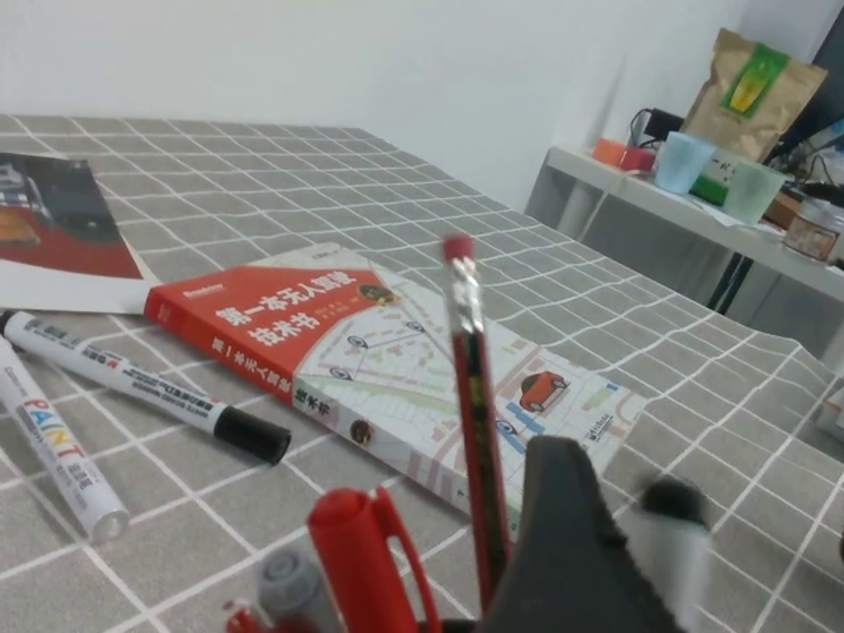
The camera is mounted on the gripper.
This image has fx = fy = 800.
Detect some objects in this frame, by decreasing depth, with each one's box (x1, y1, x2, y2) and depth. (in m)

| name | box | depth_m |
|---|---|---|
| brown paper bag | [682, 29, 827, 161] | 1.264 |
| light blue plastic cup | [654, 132, 716, 195] | 1.240 |
| green plastic cup | [723, 162, 787, 224] | 1.202 |
| glass jar | [783, 199, 844, 262] | 1.110 |
| white and red book | [145, 244, 645, 535] | 0.432 |
| white paint marker | [0, 311, 291, 464] | 0.345 |
| white paint marker | [0, 336, 129, 543] | 0.282 |

